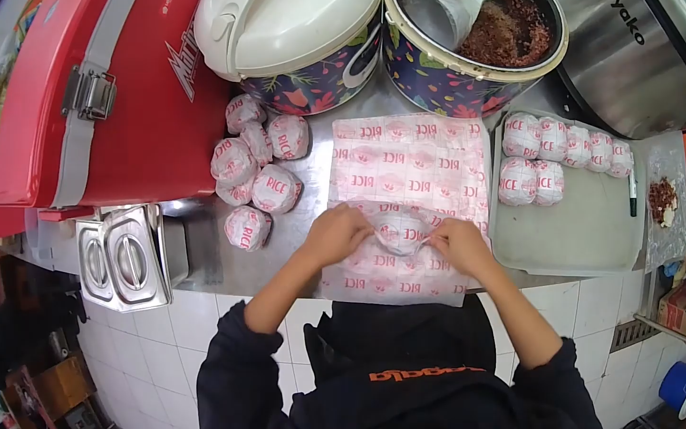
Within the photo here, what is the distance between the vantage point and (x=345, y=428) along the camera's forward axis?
19.8 cm

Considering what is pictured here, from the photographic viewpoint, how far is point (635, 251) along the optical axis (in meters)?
0.39

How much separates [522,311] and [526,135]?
0.921 feet

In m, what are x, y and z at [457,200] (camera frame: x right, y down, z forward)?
(0.189, -0.025, 0.457)

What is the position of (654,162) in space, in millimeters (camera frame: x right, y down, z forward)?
(709, -132, 374)

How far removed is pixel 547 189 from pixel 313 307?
0.53m

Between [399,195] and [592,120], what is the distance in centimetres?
43.3

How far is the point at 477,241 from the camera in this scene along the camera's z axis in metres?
0.37

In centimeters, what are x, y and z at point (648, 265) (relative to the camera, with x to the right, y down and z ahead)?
(69.6, 11.7, 38.6)

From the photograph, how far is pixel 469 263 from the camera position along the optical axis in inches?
14.26

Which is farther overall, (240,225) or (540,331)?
(240,225)

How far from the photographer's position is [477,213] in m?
0.45

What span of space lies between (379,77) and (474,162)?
0.771 ft

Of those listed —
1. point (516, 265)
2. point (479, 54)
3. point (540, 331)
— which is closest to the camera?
point (540, 331)

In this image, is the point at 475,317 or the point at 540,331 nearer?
the point at 540,331

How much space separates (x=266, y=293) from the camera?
1.213 feet

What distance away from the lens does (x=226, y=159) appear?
434 millimetres

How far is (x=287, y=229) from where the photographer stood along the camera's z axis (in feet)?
1.66

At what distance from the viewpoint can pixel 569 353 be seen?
0.919 ft

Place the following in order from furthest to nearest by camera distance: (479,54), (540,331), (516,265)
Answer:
(516,265) > (479,54) > (540,331)

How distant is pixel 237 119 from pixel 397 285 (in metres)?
0.40

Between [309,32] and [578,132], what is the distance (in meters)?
0.48
